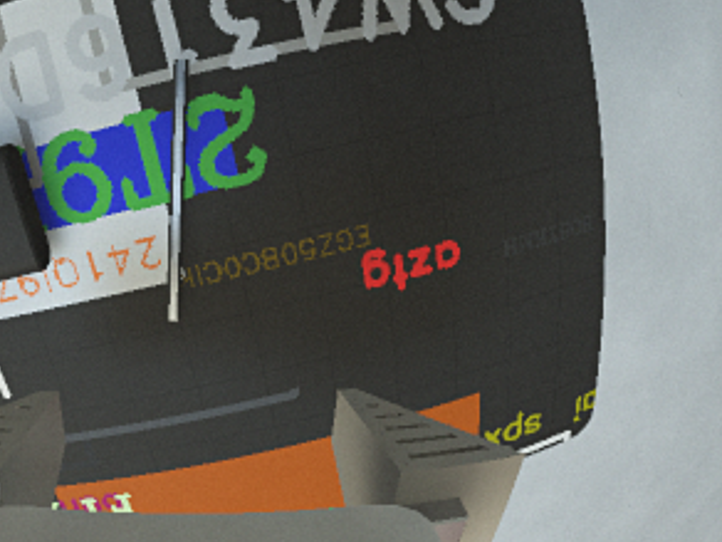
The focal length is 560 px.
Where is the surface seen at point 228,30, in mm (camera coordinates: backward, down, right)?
(-144, -68, -35)

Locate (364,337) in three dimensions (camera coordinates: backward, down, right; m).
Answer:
(-0.188, 0.022, 0.002)

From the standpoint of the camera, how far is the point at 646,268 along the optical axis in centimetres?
22.0

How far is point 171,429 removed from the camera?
18.1cm

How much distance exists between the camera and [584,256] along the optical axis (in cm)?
20.5

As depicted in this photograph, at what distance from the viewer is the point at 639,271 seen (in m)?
0.219

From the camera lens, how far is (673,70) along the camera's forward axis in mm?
195

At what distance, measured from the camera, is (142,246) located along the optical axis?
0.157m

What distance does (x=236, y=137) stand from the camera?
0.508 feet

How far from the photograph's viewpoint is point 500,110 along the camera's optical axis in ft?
0.578

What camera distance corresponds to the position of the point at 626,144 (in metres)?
0.197
